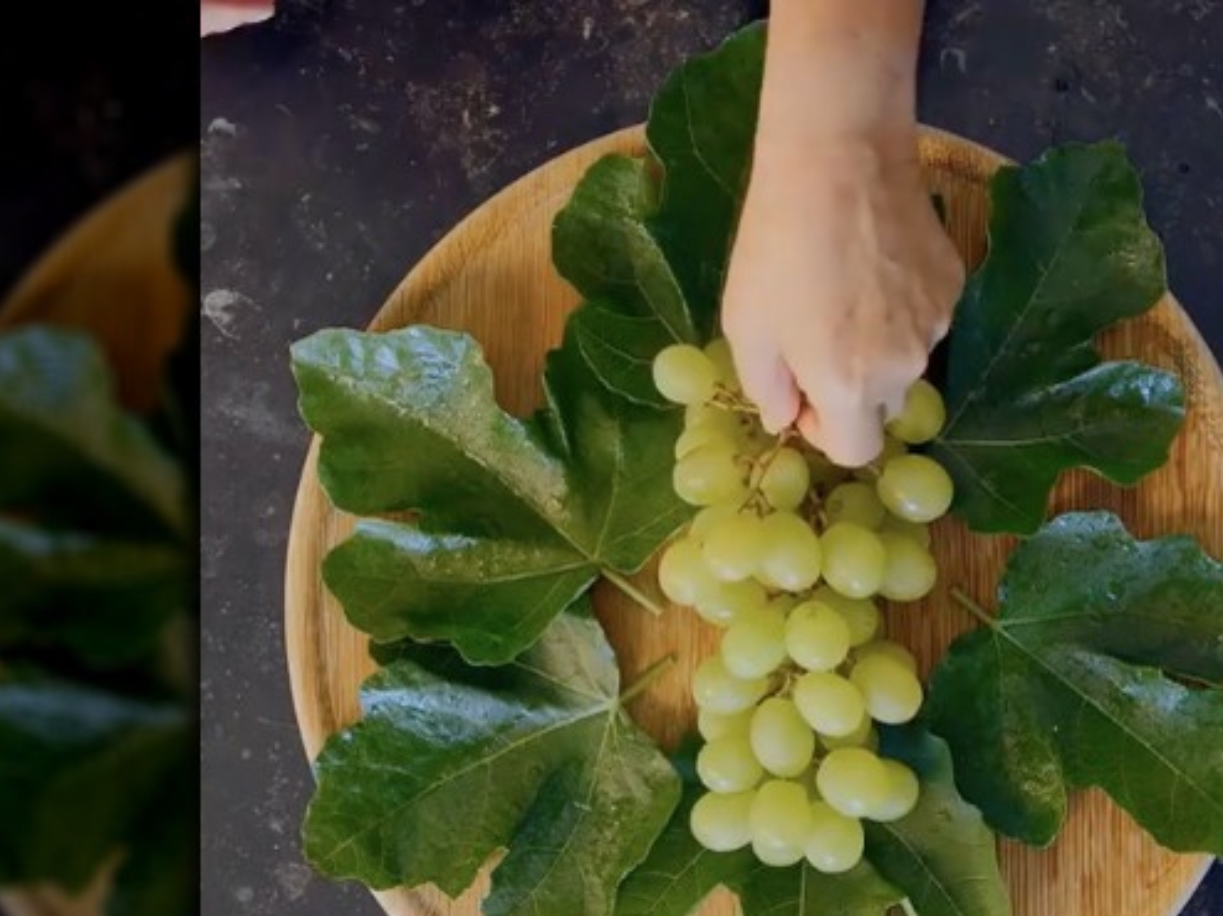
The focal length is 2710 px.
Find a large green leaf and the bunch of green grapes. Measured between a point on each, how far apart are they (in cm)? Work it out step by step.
Large green leaf: at (1050, 337), depth ~ 94.0 cm
Bunch of green grapes: at (795, 617), depth ~ 90.3 cm
Offset in the image plane ~ 13.0 cm
Depth offset = 94.0 - 90.3 = 3.7 cm
Distance = sqrt(offset in the image plane**2 + depth offset**2) = sqrt(13.0**2 + 3.7**2) = 13.5 cm
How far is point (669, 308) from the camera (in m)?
0.948
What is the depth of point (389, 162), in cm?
101.0
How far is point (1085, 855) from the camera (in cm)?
97.0
